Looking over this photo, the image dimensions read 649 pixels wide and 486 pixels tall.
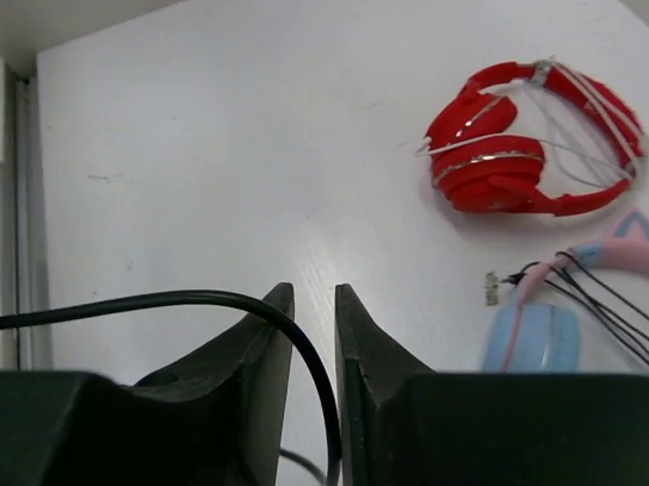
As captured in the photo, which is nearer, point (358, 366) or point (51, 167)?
point (358, 366)

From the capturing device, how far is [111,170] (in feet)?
1.702

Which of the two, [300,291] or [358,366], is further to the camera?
[300,291]

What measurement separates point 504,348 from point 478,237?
0.449 feet

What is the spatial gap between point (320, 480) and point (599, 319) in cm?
25.0

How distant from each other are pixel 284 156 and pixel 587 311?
316mm

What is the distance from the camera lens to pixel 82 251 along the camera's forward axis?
475 mm

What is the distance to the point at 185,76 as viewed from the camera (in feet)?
1.876

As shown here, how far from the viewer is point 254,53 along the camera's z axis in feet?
1.884

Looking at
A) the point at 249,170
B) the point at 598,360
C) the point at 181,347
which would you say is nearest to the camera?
the point at 598,360

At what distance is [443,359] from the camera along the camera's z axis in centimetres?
37.5

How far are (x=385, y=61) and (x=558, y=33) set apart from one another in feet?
0.649

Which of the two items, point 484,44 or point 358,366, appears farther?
point 484,44

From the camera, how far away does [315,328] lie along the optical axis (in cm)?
40.2

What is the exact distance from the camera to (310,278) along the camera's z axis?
42.4cm

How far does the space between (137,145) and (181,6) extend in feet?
0.796

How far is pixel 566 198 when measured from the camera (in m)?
0.380

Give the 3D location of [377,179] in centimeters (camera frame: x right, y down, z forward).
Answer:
(5.3, -6.3, 46.3)

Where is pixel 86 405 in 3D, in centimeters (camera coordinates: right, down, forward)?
(-1.7, 1.2, 3.3)

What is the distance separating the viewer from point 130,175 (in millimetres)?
512

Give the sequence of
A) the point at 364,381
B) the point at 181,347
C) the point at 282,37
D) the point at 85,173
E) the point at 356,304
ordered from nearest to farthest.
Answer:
1. the point at 364,381
2. the point at 356,304
3. the point at 181,347
4. the point at 85,173
5. the point at 282,37

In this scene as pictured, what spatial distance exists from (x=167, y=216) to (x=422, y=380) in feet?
1.564

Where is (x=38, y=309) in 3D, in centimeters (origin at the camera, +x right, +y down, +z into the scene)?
(-27.5, 6.4, 45.2)
